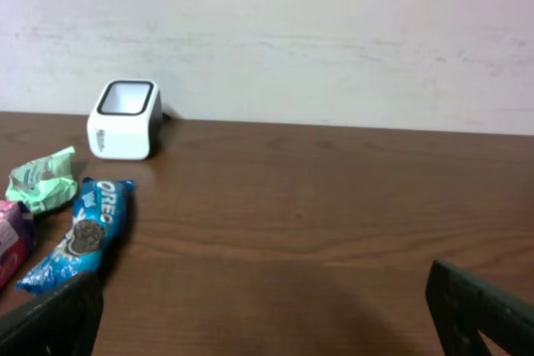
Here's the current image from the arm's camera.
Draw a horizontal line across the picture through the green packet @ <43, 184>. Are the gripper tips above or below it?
In the picture, the gripper tips are below the green packet @ <43, 184>.
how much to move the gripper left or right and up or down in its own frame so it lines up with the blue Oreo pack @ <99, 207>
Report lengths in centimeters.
To line the gripper up with the blue Oreo pack @ <99, 207> in its own frame, it should move 15.4 centimeters left and 8.4 centimeters down.
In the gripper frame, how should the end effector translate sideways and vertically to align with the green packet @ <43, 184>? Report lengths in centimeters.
The alignment correction needed for the green packet @ <43, 184> in the gripper's own frame is 23.9 centimeters left and 8.3 centimeters down.
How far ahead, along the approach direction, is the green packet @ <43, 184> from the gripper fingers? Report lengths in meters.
Projected onto the approach axis, the distance from the fingertips to the green packet @ <43, 184> comes to 0.246 meters.
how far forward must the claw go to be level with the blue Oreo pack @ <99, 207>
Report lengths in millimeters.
Counting only the direction the gripper points, the blue Oreo pack @ <99, 207> is ahead of the jaw tips by 199 millimeters.
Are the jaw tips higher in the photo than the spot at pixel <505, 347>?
Yes.
